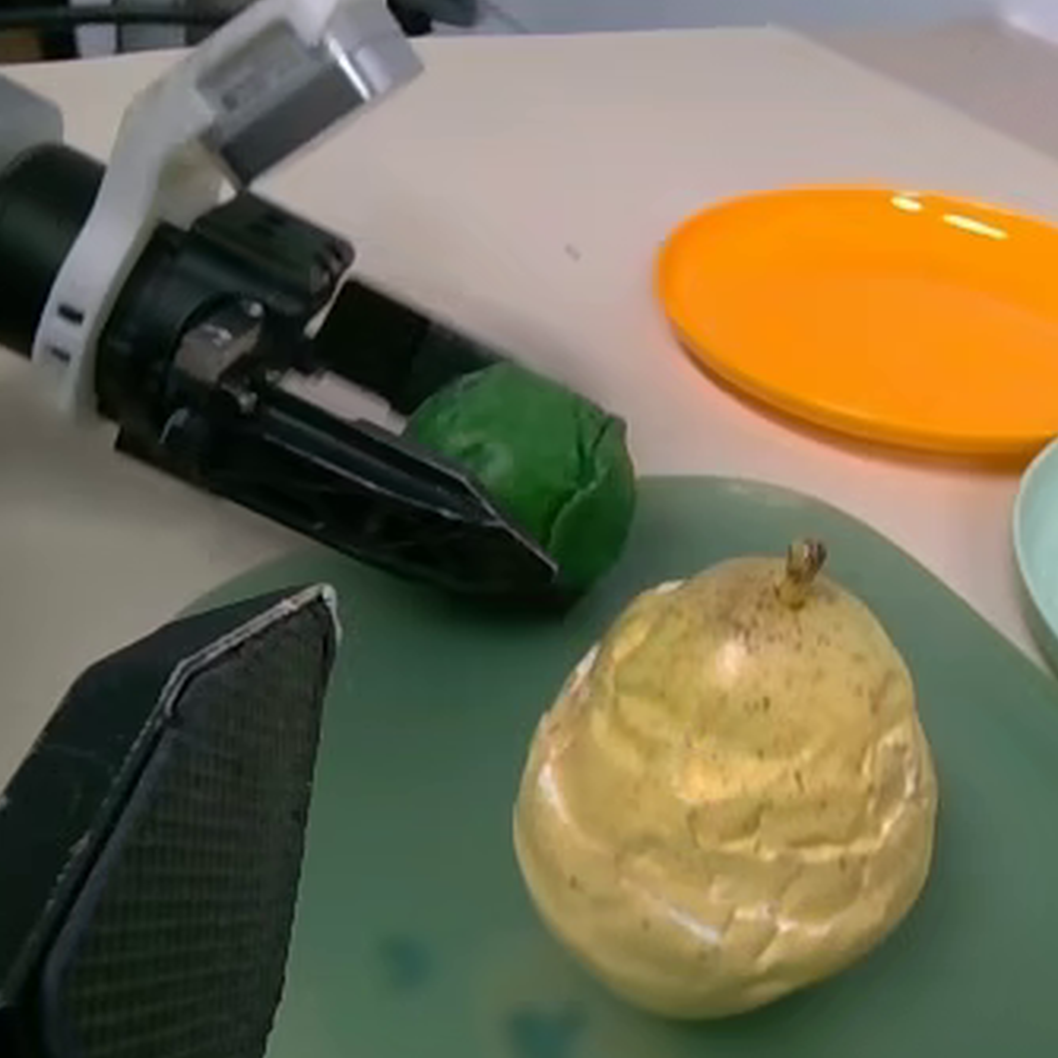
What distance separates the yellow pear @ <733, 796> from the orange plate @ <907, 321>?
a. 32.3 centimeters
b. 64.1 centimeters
a
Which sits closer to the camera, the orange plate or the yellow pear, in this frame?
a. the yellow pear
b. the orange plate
a
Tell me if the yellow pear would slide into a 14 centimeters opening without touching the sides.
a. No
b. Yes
b
